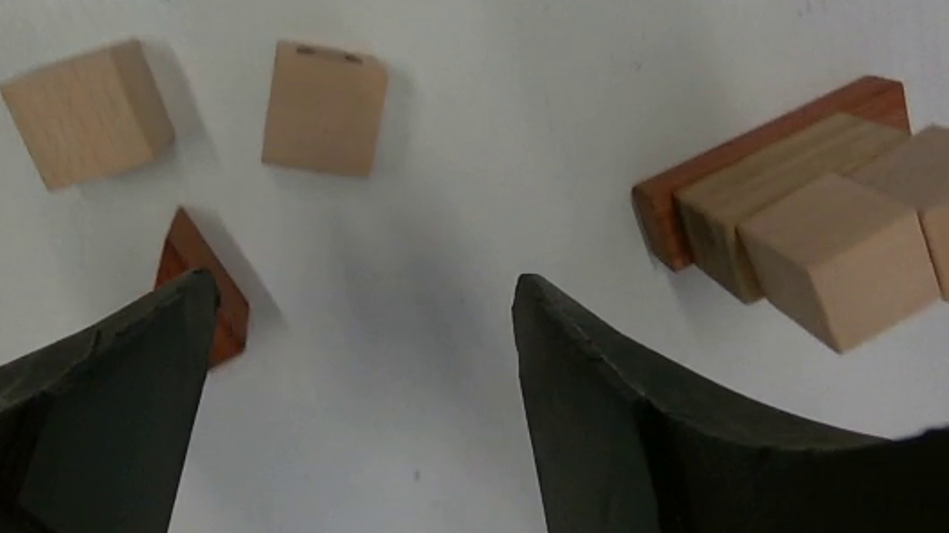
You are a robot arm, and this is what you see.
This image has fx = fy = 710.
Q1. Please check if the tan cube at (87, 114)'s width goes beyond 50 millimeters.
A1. no

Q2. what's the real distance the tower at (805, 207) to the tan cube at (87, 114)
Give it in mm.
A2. The distance is about 190 millimeters.

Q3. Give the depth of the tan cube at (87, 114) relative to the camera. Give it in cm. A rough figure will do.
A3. The camera is 18 centimeters from the tan cube at (87, 114).

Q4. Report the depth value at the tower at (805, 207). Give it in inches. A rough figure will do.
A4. Somewhere near 7 inches.

